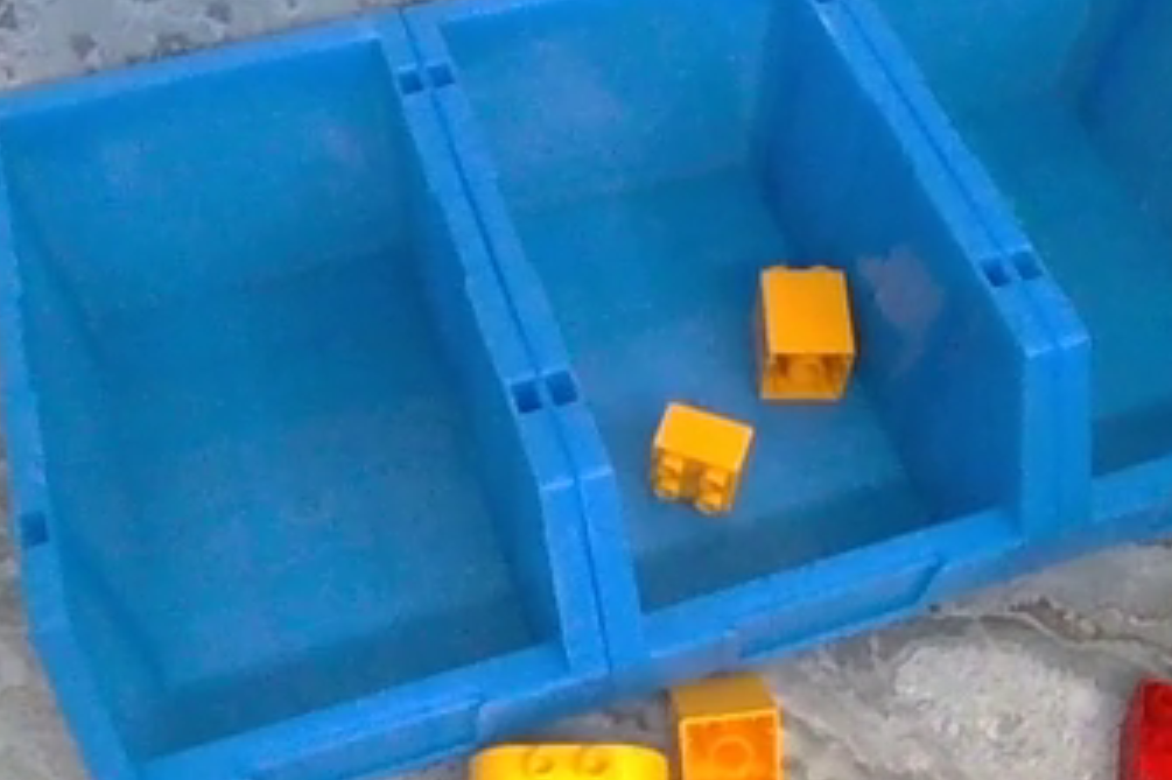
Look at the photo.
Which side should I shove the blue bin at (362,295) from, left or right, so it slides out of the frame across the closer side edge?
right
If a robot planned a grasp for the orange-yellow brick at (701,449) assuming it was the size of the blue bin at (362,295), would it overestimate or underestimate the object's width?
overestimate
